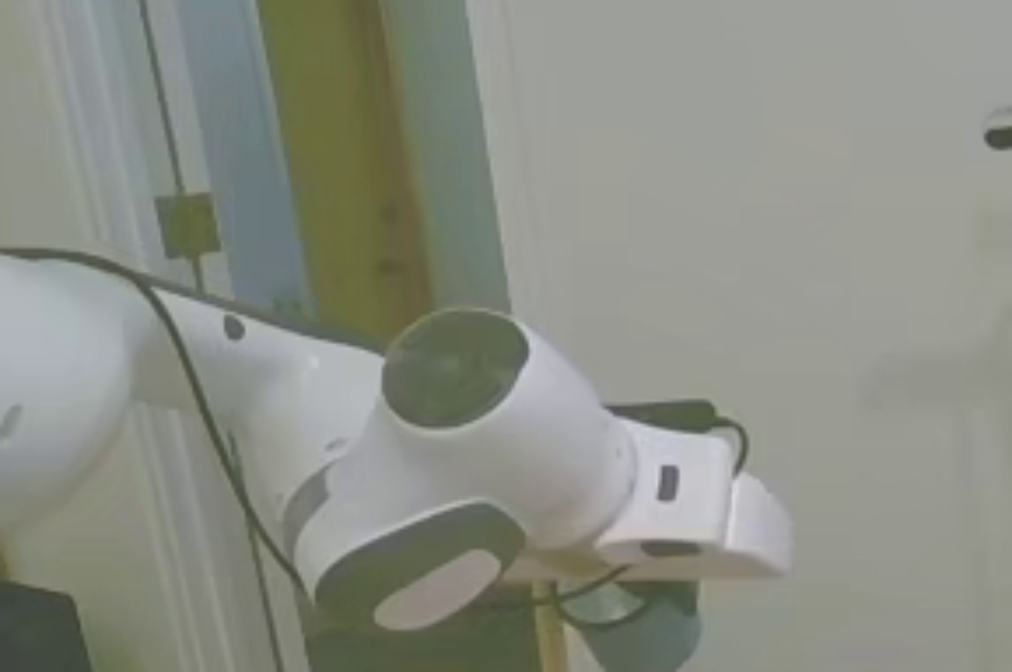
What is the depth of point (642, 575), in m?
0.835
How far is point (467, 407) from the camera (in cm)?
63.1
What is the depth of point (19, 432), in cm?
50.2
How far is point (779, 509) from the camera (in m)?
0.791
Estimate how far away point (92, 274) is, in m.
0.589
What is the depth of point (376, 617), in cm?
69.0
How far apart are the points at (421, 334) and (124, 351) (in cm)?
14.5
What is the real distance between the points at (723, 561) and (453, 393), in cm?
22.5
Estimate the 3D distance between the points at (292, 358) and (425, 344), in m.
0.097
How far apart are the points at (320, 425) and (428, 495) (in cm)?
8.2
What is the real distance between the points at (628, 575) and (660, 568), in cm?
2.7
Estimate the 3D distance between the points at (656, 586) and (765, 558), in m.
0.118
